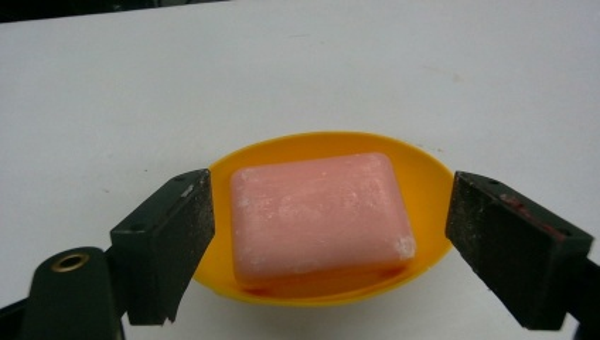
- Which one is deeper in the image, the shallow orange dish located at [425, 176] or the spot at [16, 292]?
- The spot at [16, 292]
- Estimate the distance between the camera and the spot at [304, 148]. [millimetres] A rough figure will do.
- Approx. 150 millimetres
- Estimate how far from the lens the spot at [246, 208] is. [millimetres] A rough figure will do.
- Approx. 131 millimetres
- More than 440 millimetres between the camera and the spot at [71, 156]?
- No
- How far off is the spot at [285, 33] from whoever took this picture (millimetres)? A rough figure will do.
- Approx. 262 millimetres
